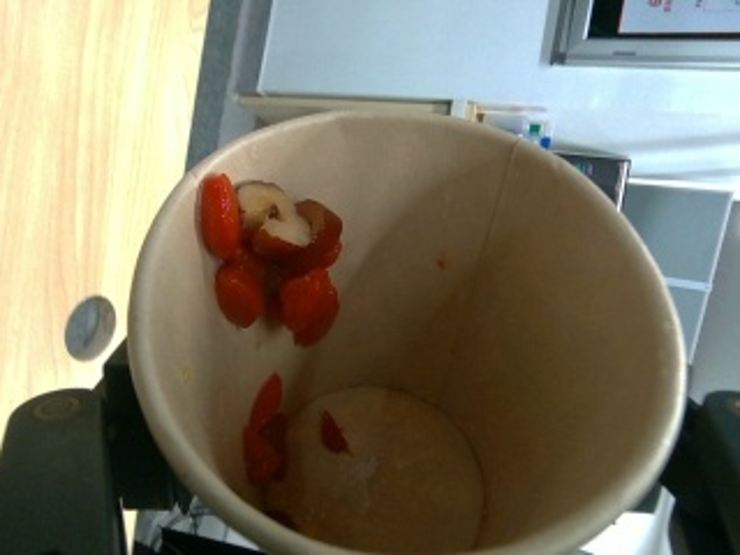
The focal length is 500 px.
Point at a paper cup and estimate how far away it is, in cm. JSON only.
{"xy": [493, 371], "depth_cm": 12.4}
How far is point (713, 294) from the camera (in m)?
2.09
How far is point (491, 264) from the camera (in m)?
0.12
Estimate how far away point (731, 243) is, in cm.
204.0
